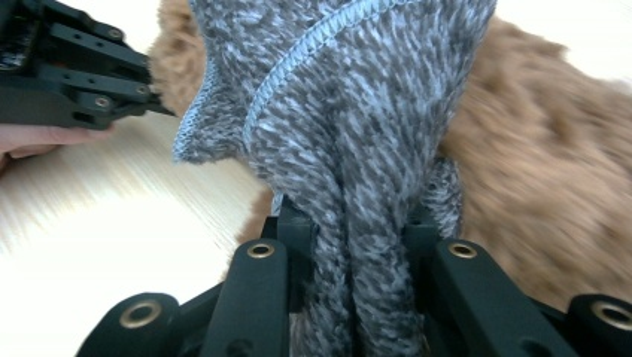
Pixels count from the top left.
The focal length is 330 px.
Next, the distance between the grey knit near (358, 149) and the surface at (48, 15). Give it in inches. Round it. About 7 inches.
Estimate how far from the lens the grey knit near (358, 149) is. Give it in inches. Round it. About 3 inches.
Please estimate how far the surface at (416, 295) lies from the surface at (447, 66). Give it in inches. Round it. About 2 inches.
Work out how far the surface at (453, 54) is from the camera's viewpoint. Give it in inches. Round it. About 3 inches.
